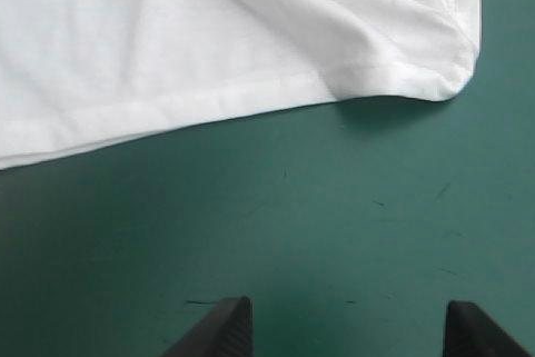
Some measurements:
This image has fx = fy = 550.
the white cloth near [115, 47] left or right of hand ... left
up/down move to align with the white cloth near [115, 47] (tool frame) ... 4.1 cm up
fingertip plane to the white cloth near [115, 47] ... 21.1 cm
